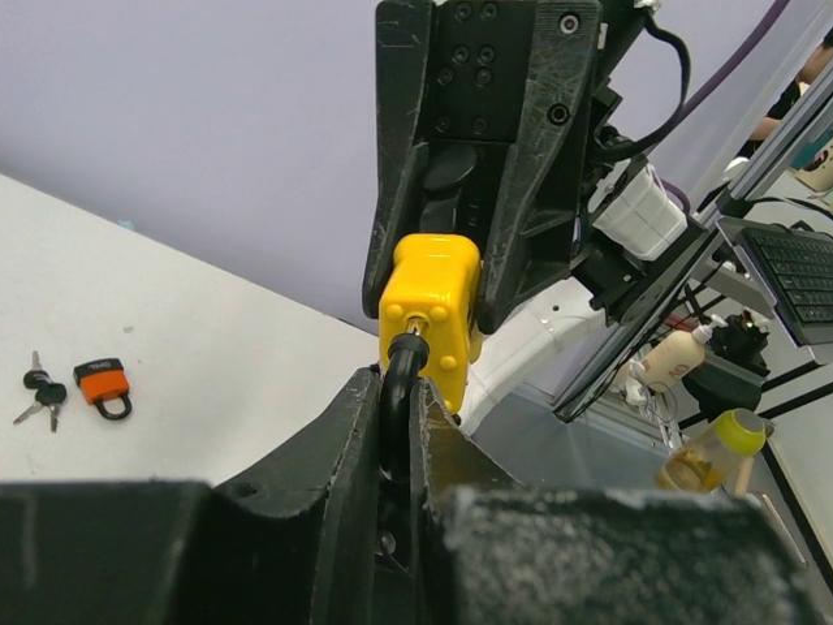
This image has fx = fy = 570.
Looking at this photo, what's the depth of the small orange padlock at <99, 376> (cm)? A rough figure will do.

roughly 59 cm

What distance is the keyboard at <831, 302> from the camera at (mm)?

roughly 646 mm

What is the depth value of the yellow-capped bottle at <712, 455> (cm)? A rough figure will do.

roughly 82 cm

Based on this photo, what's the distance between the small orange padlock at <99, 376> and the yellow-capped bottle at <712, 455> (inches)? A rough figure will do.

roughly 32 in

